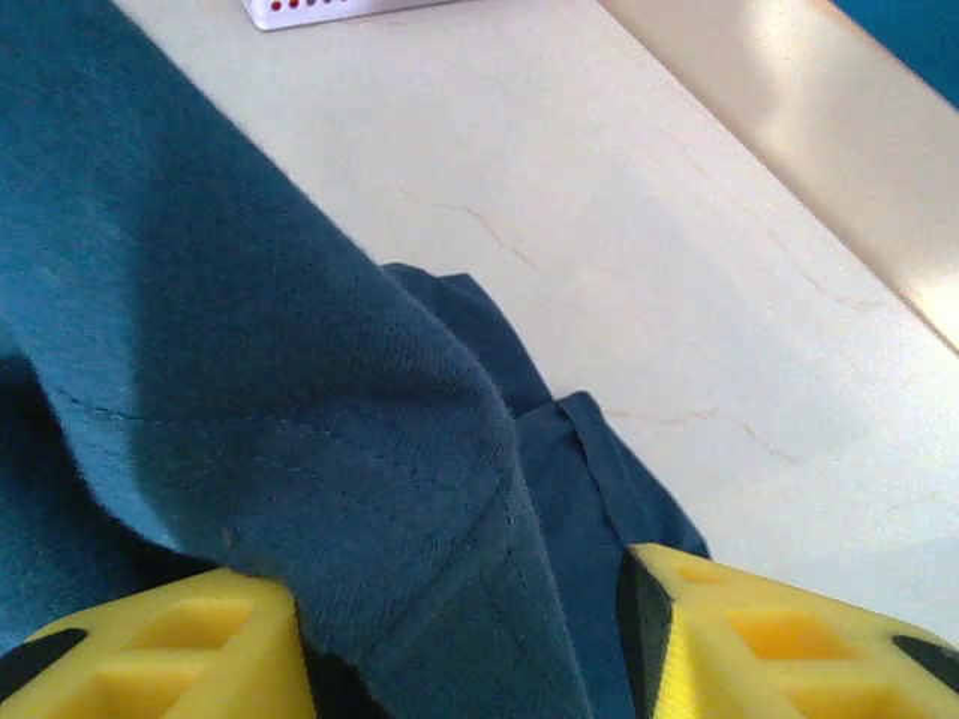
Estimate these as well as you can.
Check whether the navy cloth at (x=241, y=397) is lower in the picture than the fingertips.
No.
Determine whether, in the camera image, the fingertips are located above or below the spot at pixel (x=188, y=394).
The fingertips appear below the spot at pixel (x=188, y=394) in the camera image.
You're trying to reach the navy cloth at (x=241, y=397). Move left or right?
That's left.
